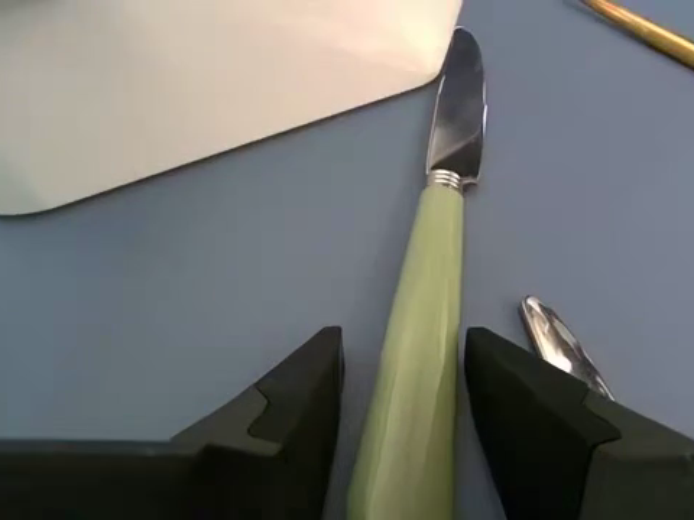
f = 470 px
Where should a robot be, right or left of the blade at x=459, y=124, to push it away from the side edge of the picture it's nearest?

right

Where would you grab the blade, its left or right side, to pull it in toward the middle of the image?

left

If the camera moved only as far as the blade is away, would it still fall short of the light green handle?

no

